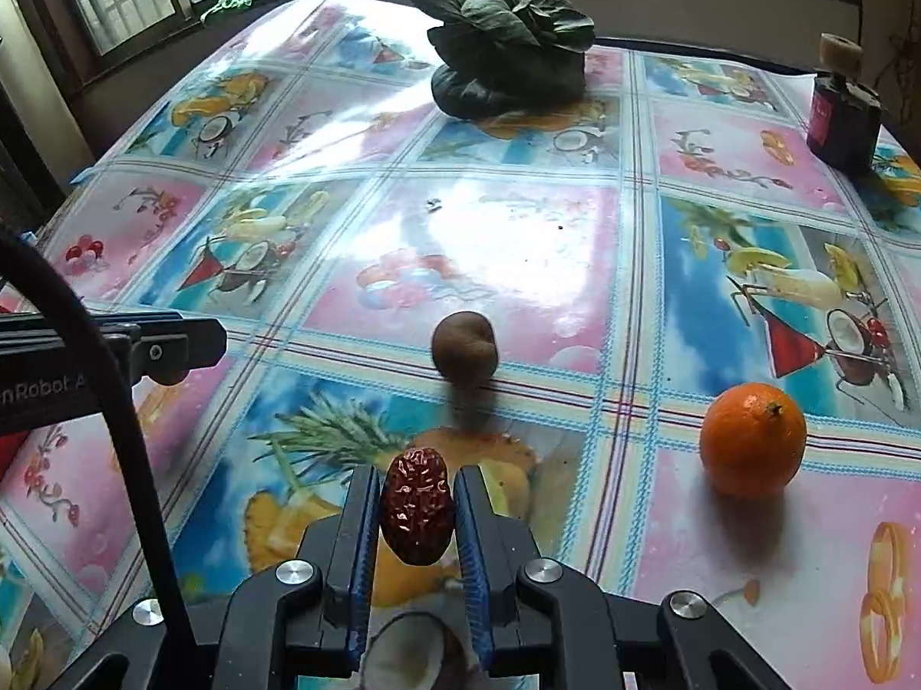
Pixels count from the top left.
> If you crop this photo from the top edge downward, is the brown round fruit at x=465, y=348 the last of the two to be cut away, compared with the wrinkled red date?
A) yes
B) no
B)
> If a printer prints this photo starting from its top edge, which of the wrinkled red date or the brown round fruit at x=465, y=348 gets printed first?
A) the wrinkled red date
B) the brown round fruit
B)
